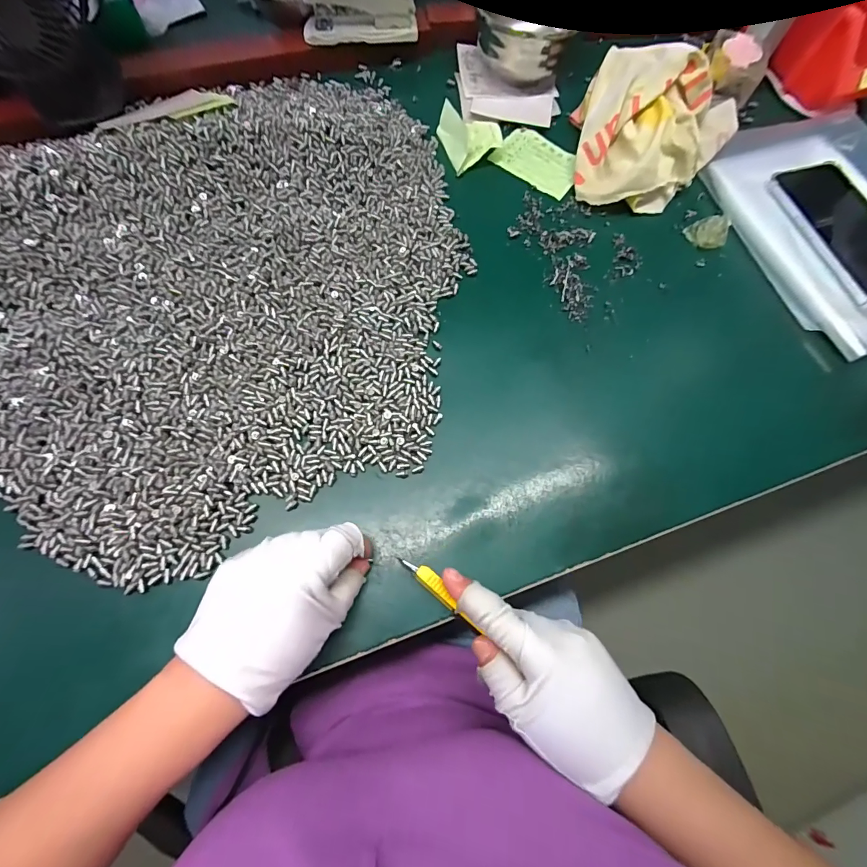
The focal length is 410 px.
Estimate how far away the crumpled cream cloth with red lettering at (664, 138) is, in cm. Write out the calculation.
Opposite edges: (654, 45), (654, 213)
Physical size ≈ 16.5 cm
Apparent size = 213 − 45 = 168 px
Distance = focal length × physical size ÷ apparent size = 410 × 16.5 ÷ 168 = 40.3 cm
